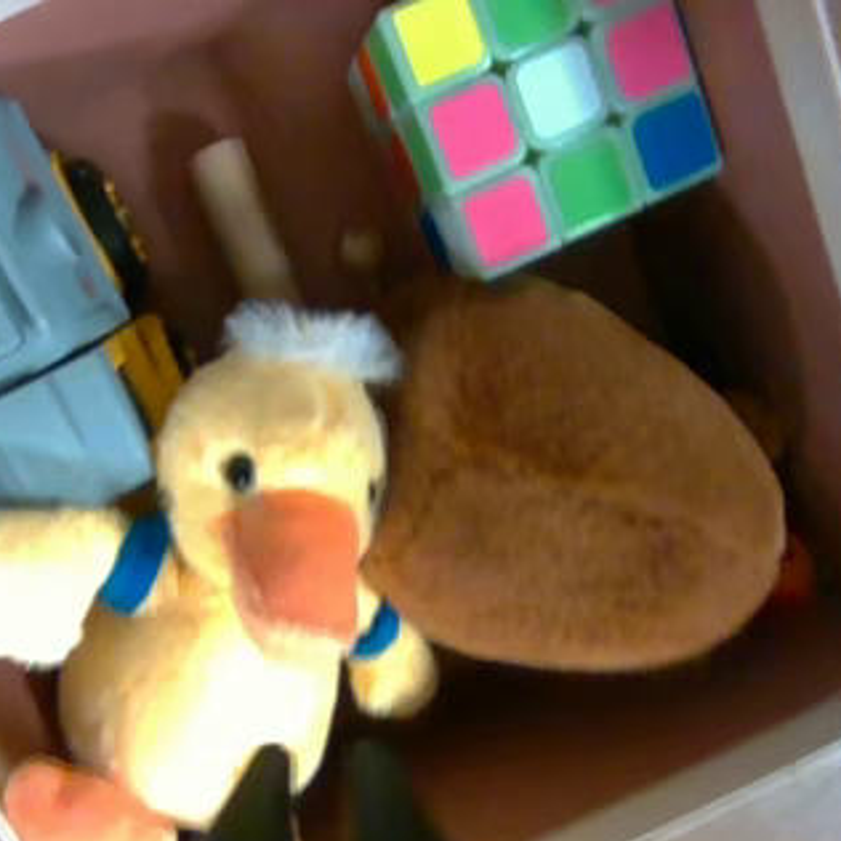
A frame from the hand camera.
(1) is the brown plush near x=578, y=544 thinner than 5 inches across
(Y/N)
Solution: Y
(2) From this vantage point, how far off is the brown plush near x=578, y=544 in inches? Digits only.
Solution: 6.4
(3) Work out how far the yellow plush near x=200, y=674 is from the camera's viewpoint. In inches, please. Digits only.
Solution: 7.0
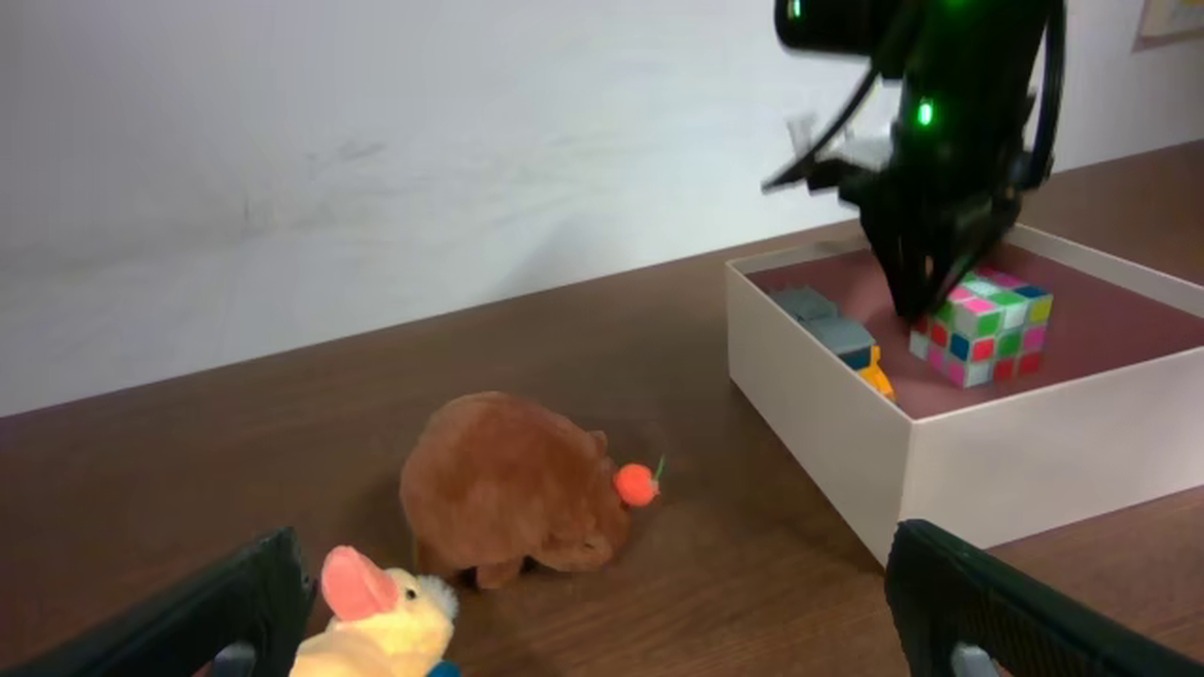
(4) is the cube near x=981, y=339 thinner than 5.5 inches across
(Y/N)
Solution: Y
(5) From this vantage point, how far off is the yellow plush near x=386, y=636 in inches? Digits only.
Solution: 9.5
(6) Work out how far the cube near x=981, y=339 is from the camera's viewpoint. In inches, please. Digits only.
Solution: 15.1
